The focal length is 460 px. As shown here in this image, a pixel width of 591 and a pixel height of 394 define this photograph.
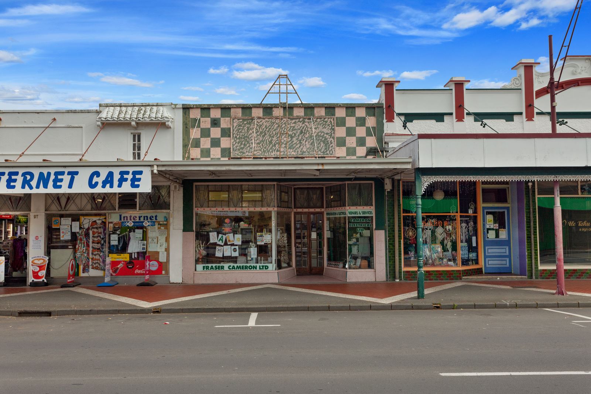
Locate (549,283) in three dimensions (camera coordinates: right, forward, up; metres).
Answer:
(8.27, 15.06, -2.82)

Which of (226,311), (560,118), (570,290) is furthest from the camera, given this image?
(560,118)

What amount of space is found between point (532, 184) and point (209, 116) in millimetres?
11477

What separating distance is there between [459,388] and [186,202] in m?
11.9

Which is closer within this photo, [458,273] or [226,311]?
[226,311]

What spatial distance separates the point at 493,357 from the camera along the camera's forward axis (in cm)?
694

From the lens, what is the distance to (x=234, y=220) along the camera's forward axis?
632 inches

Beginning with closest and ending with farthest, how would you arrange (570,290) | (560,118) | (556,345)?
(556,345)
(570,290)
(560,118)

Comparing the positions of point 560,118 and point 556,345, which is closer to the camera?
point 556,345

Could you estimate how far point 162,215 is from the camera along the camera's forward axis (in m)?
15.9

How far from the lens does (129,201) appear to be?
16.0 m

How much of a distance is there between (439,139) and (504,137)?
1.86 meters

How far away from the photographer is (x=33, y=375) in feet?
20.8

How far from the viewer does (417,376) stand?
609 centimetres

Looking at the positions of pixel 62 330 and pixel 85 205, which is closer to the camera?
pixel 62 330

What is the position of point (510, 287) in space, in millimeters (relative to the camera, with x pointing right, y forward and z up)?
(6644, 14328, -2799)

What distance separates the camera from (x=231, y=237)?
1603 centimetres

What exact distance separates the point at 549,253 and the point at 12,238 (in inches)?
797

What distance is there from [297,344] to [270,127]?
9950 millimetres

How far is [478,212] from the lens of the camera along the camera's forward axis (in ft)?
54.3

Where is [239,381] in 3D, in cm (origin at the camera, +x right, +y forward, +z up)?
(-72, 602, -239)

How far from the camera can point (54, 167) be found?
13.6 m

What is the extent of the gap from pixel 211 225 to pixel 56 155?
232 inches
